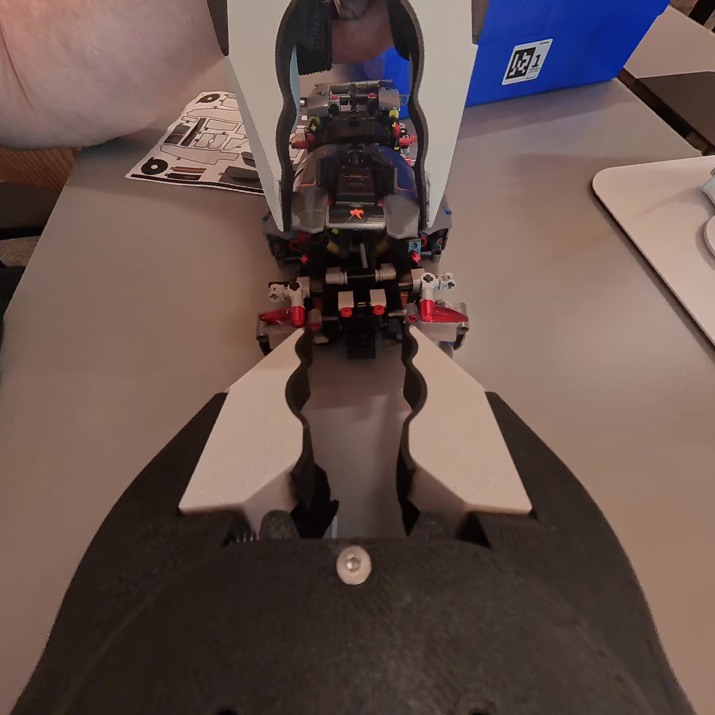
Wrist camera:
Q1. what is distance of the spot at (x=622, y=183) to the camera
A rough figure will do.
A1. 26 centimeters

Q2. Please report the distance between the lens and the blue box seen at (x=561, y=46). A rough figure will do.
A2. 29 centimeters

Q3. From the camera, how far is the car seen at (x=359, y=270)? A rough figure will do.
A3. 14 centimeters

Q4. What's the camera's distance to the grey table seen at (x=116, y=309)? A rough figure will do.
A4. 21 centimeters

Q5. Find the distance between the sticker sheet seen at (x=201, y=155) and the blue box seen at (x=561, y=46). A rough figure will do.
A5. 36 centimeters

Q6. Who's farther from the camera here, the sticker sheet seen at (x=201, y=155) or the white tray seen at (x=657, y=216)?
A6. The sticker sheet

